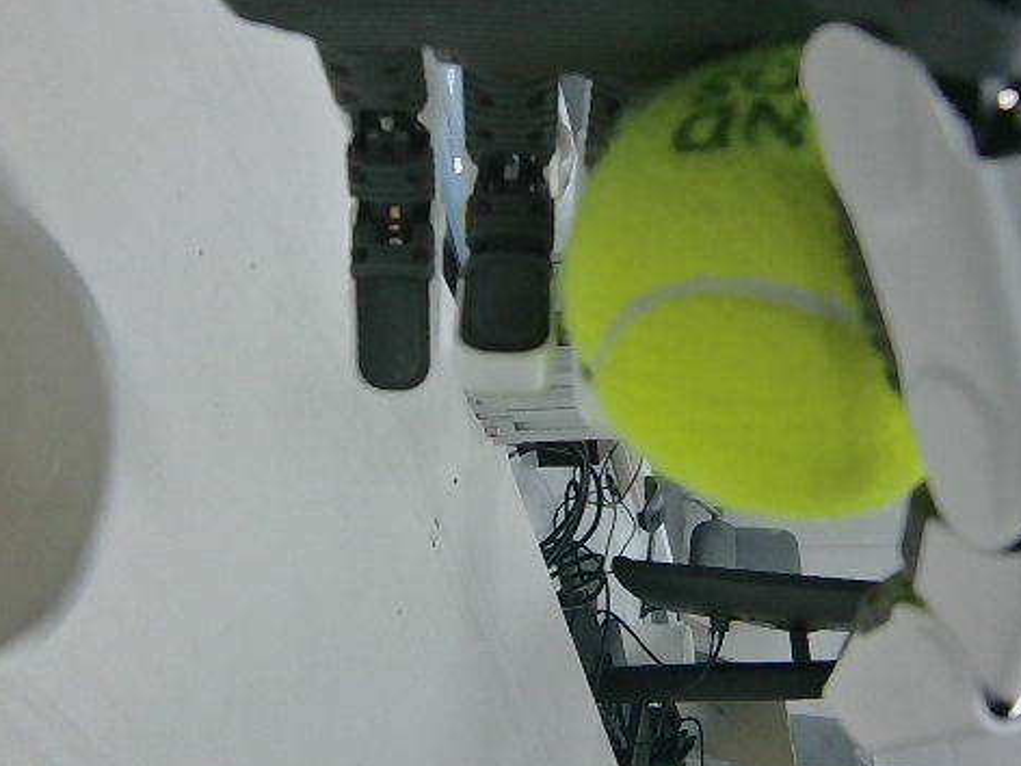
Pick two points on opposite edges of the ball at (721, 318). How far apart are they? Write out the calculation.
Actual span ≈ 4.9 cm
Edge pixels: (655, 94), (780, 518)
Apparent span = √((780 - 655)² + (518 - 94)²) = 442 px
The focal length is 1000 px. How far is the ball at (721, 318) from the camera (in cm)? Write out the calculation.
Distance from the camera = focal length · actual span / apparent span = 1000 · 4.9 / 442 = 11.1 cm
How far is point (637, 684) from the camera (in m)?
1.160
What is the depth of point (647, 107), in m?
0.107
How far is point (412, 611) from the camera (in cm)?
57.8
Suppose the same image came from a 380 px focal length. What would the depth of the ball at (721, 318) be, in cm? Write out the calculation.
Distance from the camera = focal length · actual span / apparent span = 380 · 4.9 / 442 = 4.2 cm
